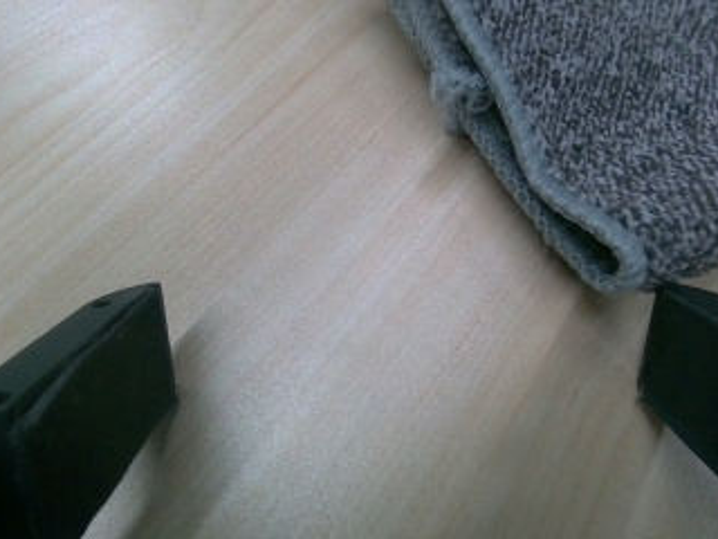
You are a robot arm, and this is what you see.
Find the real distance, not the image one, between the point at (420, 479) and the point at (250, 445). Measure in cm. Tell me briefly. Estimated: 3.4 centimetres.
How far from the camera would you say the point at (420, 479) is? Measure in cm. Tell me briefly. Roughly 9.5 centimetres from the viewpoint.
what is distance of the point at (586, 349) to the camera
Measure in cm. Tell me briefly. Around 10.8 centimetres.
